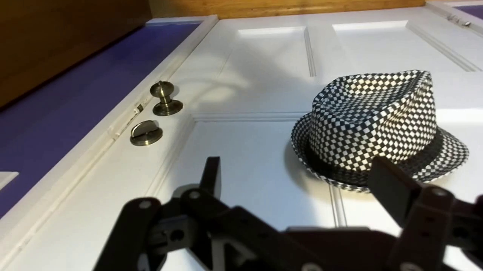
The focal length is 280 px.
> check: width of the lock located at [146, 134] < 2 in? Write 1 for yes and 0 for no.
0
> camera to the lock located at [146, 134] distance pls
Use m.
about 0.541 m
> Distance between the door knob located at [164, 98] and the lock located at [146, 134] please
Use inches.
about 4.4 in
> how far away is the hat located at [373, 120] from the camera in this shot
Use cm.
about 35.9 cm
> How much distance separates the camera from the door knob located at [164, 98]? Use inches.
about 24.3 in
